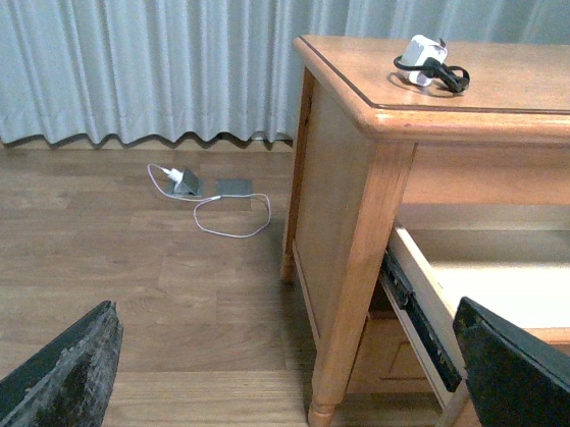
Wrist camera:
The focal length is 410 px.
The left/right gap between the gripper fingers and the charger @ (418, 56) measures 6.1 inches right.
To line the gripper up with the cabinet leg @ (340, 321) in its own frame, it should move 4.2 inches right and 10.2 inches down.
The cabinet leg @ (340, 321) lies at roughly 18.9 inches from the camera.
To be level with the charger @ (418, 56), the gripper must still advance 13.1 inches.
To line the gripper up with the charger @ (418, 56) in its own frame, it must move 1.0 inches up.
